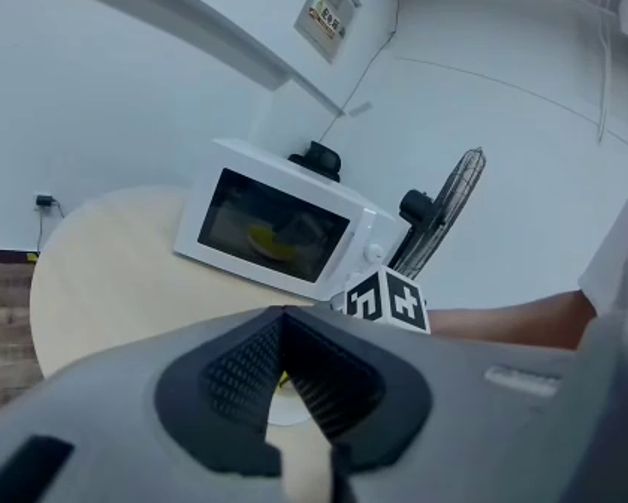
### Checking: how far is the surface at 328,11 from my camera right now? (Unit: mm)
937

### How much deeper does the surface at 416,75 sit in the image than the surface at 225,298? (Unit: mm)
966

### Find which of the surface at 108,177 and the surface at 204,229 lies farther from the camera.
surface at 108,177

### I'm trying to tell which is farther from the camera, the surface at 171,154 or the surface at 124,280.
surface at 171,154

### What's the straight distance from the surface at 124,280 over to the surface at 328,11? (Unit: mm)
1737

